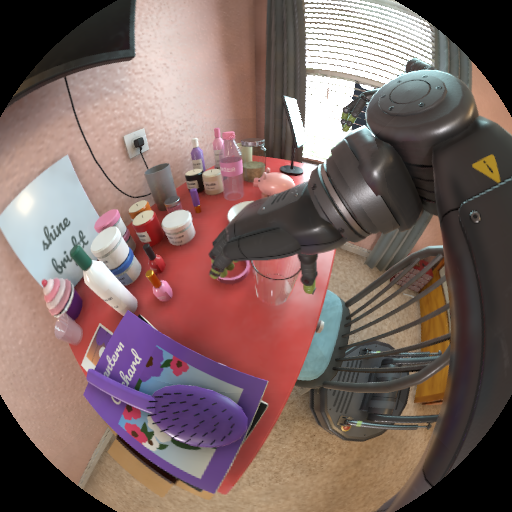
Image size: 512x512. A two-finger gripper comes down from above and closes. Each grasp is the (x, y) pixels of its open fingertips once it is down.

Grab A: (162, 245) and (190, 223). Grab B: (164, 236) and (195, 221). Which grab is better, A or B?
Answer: B

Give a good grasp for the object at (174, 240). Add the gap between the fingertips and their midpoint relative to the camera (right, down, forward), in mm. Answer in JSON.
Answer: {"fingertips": [[162, 237], [197, 222]], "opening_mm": 90, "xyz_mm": [-176, -61, 377]}

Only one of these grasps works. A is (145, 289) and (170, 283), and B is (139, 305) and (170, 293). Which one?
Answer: A

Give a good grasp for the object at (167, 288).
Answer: [[142, 290], [173, 277]]

